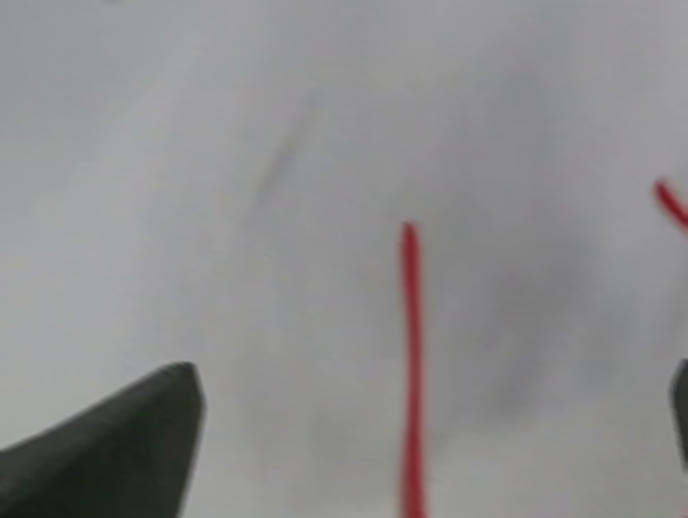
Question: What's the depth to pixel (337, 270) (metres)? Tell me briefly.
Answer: Its depth is about 0.351 meters.

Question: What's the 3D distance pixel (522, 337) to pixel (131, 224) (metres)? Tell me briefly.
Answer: My estimate is 0.179 meters.

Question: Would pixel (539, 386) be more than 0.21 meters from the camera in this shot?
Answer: yes

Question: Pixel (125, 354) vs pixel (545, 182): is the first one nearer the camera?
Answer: yes

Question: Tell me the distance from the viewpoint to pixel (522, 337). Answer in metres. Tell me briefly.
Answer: Estimated at 0.377 meters.

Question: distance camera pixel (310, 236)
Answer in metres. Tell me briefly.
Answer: It's about 0.348 meters away.

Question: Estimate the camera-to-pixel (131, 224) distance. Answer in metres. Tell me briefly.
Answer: Roughly 0.327 meters from the viewpoint.

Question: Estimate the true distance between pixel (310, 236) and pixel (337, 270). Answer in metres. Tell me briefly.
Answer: Looks like 0.018 meters.

